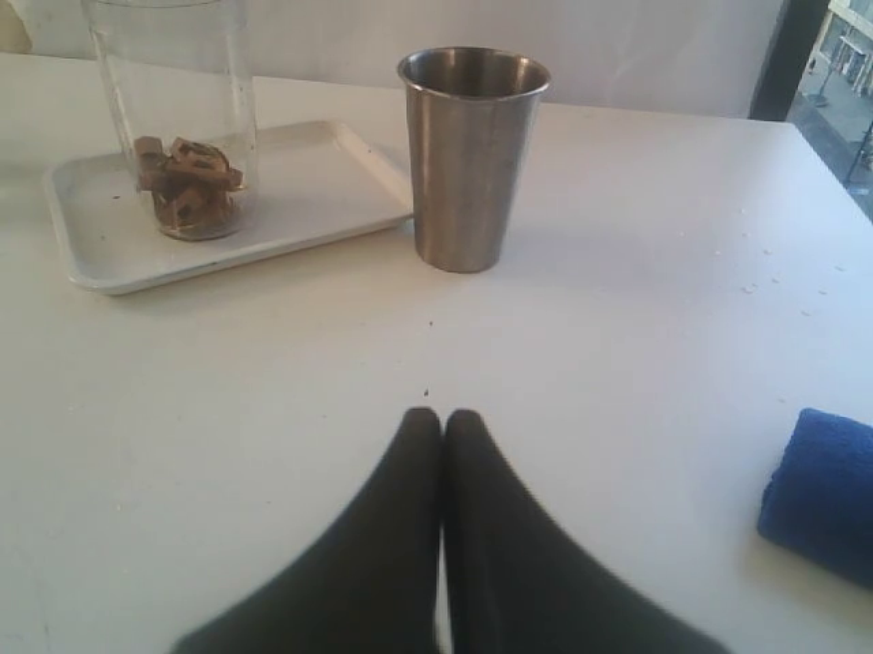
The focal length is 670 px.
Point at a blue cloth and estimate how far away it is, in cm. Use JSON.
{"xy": [819, 495], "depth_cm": 27.0}
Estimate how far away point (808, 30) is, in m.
0.670
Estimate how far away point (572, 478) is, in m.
0.319
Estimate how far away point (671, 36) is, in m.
0.683
